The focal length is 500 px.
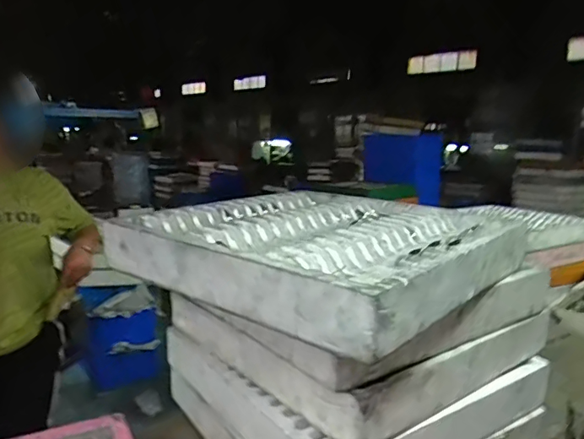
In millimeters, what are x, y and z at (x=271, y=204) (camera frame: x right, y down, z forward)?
(-46, -33, 1101)

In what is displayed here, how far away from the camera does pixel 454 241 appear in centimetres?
82.9

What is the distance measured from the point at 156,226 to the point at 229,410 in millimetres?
341

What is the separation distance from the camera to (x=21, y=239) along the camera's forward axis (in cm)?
145.4

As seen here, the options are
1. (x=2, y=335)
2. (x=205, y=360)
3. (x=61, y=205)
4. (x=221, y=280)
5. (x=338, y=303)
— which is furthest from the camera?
(x=61, y=205)

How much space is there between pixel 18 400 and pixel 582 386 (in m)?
1.60

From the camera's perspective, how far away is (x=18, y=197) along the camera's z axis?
1463mm

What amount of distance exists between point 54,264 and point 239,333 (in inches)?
39.63

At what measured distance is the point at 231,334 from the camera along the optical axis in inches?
33.74

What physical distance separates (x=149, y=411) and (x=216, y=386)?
1938 mm

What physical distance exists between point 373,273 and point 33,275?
1.20 metres

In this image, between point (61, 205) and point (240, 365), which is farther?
point (61, 205)

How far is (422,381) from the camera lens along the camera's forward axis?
0.73 metres

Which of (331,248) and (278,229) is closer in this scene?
(331,248)

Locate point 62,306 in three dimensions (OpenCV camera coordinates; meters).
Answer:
(-0.702, 0.264, 1.513)

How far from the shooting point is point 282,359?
73.5 cm

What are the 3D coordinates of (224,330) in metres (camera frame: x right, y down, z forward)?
(-0.121, 0.197, 0.880)

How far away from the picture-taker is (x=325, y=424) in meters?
0.70

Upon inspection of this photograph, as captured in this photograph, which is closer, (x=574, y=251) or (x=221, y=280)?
(x=221, y=280)

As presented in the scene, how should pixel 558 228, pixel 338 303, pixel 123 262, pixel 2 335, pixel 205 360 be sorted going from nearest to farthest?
pixel 338 303 → pixel 123 262 → pixel 205 360 → pixel 2 335 → pixel 558 228

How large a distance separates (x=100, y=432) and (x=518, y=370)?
75.3 centimetres

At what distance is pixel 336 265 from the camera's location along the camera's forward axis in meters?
0.67

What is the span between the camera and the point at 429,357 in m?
0.76
